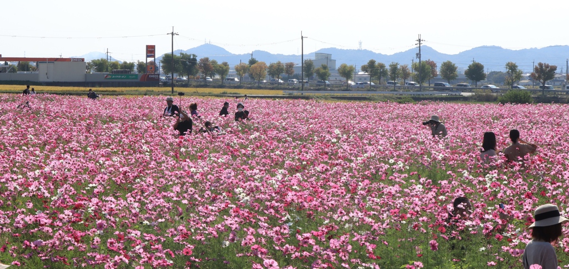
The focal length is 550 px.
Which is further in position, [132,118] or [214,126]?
[132,118]

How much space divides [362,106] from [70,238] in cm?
2472

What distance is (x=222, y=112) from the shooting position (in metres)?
18.9

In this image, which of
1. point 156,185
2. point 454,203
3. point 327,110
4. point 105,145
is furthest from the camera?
point 327,110

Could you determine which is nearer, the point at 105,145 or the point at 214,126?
the point at 105,145

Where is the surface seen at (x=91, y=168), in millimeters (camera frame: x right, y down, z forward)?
(-2991, 525, 8594)

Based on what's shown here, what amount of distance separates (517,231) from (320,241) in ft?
7.08

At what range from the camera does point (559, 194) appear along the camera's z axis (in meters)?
8.24

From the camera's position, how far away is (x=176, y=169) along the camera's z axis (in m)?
9.77

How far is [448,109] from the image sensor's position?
2648cm

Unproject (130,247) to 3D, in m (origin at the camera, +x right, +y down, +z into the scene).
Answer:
(-1.73, 1.27, 6.24)

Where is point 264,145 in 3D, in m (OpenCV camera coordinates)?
(-0.44, 0.23, 11.98)

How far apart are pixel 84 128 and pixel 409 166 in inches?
338

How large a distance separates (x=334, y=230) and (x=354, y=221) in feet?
1.42

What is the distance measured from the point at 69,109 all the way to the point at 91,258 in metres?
16.7

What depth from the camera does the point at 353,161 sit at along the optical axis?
35.0ft

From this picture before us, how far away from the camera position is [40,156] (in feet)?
34.0

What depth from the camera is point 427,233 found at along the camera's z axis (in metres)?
6.56

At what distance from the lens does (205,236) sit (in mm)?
6414

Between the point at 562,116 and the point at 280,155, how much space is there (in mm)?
16789

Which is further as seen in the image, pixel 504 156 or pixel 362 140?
pixel 362 140

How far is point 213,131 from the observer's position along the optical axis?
564 inches

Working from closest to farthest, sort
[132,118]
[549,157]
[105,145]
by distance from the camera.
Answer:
1. [549,157]
2. [105,145]
3. [132,118]
